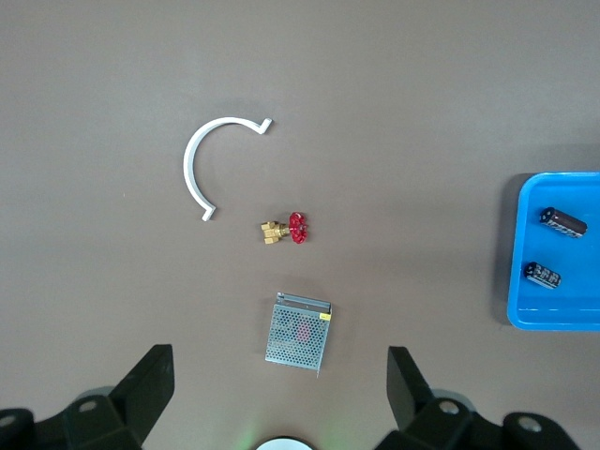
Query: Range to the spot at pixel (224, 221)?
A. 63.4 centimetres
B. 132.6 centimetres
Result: A
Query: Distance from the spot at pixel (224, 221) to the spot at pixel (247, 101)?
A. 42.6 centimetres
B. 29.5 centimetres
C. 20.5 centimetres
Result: C
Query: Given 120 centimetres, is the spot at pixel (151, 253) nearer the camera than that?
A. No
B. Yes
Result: B
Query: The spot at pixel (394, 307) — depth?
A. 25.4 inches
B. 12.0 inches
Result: A
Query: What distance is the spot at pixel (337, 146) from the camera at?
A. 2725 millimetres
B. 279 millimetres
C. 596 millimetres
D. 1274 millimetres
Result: C
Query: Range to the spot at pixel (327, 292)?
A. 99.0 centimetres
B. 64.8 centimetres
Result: B
